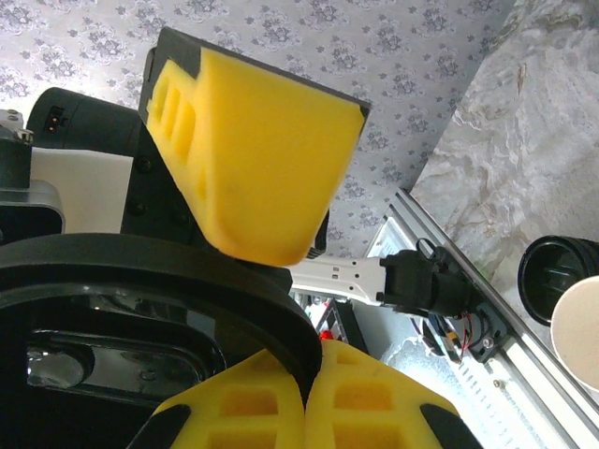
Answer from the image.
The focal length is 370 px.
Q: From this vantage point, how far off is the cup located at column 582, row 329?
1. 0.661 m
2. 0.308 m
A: 2. 0.308 m
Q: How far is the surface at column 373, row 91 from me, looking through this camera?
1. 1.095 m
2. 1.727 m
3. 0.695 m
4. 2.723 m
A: 3. 0.695 m
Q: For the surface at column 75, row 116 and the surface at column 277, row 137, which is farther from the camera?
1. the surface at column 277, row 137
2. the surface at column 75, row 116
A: 2. the surface at column 75, row 116
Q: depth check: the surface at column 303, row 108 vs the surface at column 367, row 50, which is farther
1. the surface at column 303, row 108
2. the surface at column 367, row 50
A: 2. the surface at column 367, row 50
